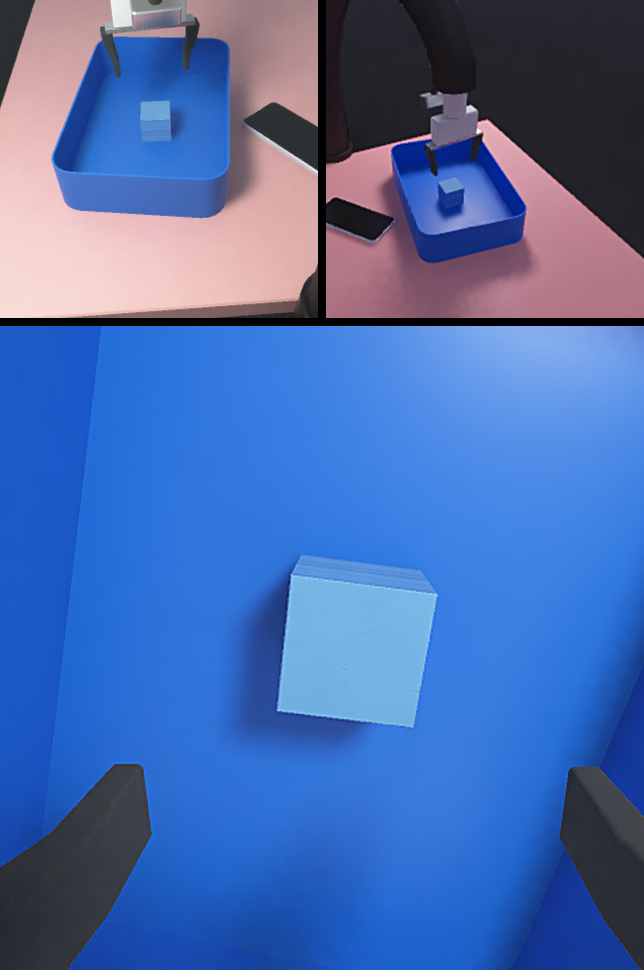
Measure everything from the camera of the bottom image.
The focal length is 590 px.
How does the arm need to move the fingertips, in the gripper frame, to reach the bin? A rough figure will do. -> The three-part move needed to put the fingertips on the bin is 0 inches right, 3 inches up and 4 inches forward.
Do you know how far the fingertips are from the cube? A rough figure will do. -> From the end effector fingertips to the cube it is 2 inches.
